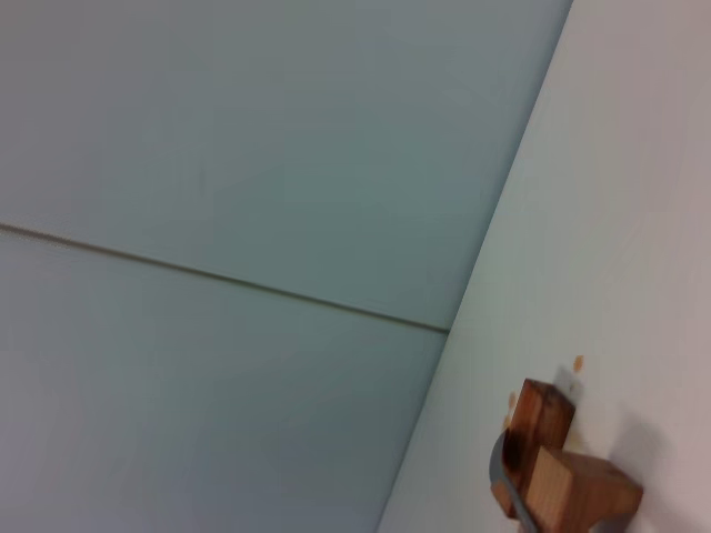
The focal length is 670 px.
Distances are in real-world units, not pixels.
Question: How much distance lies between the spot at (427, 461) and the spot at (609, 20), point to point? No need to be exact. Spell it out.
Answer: thirty-four centimetres

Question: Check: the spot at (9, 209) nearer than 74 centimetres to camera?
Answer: yes

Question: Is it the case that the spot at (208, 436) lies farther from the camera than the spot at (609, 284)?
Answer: yes

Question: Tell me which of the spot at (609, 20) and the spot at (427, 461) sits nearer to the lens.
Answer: the spot at (609, 20)

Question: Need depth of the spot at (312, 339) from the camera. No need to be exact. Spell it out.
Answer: fifty-five centimetres

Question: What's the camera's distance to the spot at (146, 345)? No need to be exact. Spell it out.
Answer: fifty-four centimetres

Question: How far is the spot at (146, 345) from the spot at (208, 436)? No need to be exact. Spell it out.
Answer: nine centimetres

